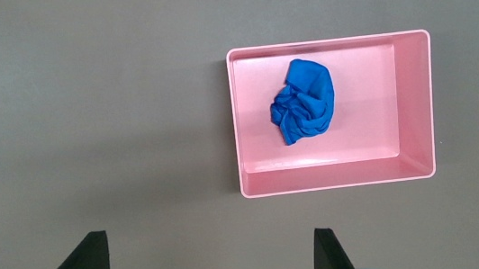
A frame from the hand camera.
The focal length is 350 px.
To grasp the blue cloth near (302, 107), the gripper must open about 10.3 centimetres.
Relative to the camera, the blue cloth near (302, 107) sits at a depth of 59.8 centimetres.
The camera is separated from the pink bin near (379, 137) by 65.1 centimetres.
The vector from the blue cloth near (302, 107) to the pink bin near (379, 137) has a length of 17.3 centimetres.
